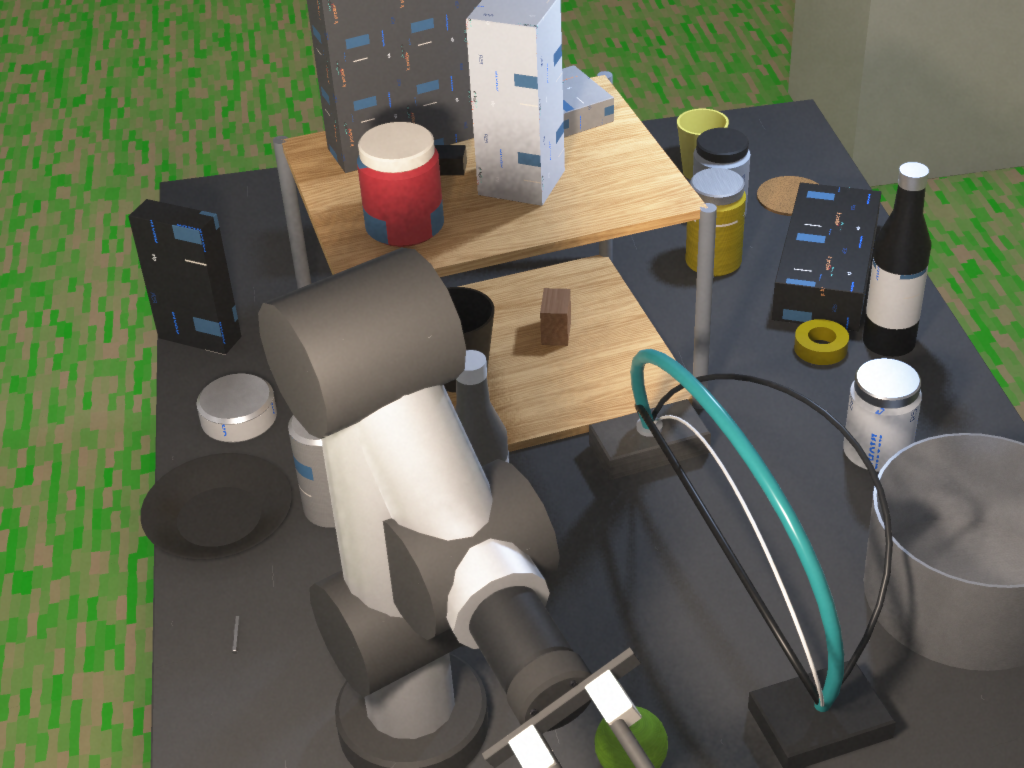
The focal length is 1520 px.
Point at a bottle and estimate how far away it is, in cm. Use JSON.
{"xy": [899, 269], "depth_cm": 166.0}
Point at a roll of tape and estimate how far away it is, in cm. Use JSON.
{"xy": [821, 350], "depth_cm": 172.1}
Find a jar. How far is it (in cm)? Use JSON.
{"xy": [882, 410], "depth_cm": 153.7}
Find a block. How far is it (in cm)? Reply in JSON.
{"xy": [452, 159], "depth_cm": 157.6}
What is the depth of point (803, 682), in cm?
131.6
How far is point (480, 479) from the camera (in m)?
1.137
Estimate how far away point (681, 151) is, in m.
2.023
